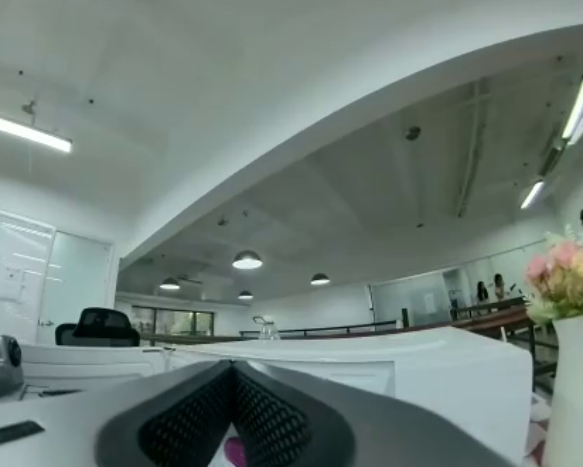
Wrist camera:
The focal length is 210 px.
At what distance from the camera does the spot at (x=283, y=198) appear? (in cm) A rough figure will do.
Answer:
Looks like 352 cm.
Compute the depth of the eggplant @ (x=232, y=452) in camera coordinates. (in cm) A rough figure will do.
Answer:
Approximately 22 cm.
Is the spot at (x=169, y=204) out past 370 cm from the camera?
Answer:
nope
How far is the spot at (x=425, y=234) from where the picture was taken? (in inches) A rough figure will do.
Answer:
I'd say 187 in.
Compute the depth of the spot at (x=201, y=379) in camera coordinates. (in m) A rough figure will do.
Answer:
About 0.07 m from the camera.
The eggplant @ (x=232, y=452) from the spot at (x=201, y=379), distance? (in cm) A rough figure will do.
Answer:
I get 31 cm.
